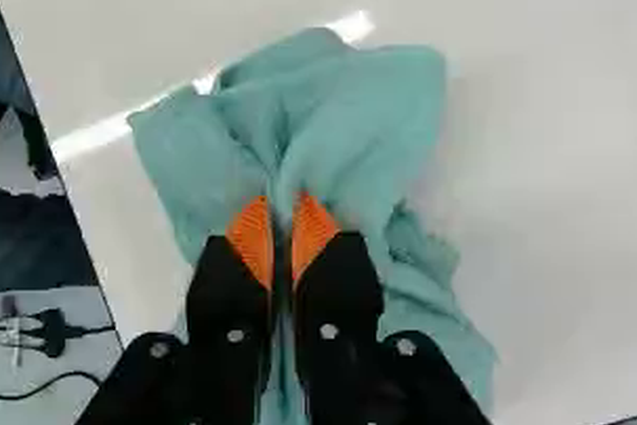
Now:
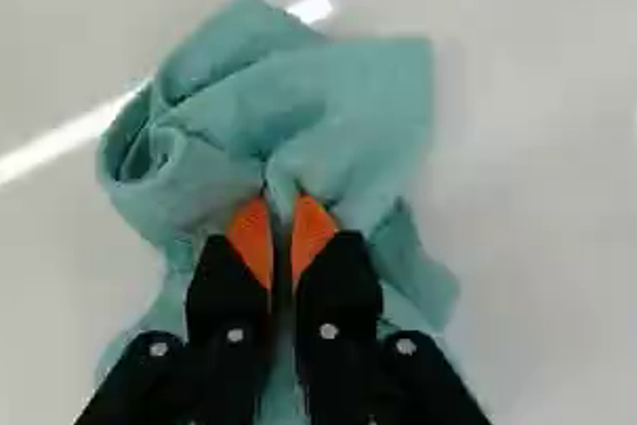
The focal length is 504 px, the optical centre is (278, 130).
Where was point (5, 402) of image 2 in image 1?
hidden
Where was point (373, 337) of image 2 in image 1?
on the gripper
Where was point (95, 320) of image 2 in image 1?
hidden
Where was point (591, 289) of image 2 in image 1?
out of view
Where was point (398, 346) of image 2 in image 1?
on the gripper
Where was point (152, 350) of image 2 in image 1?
on the gripper
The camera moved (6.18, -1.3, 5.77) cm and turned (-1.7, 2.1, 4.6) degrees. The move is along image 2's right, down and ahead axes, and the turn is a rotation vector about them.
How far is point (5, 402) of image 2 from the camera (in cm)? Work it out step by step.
Match in image 1: hidden, so can't triangulate
Depth ≈ 24.9 cm
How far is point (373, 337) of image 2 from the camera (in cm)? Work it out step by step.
Match in image 1: it moves with the camera, so can't triangulate
Depth ≈ 13.3 cm
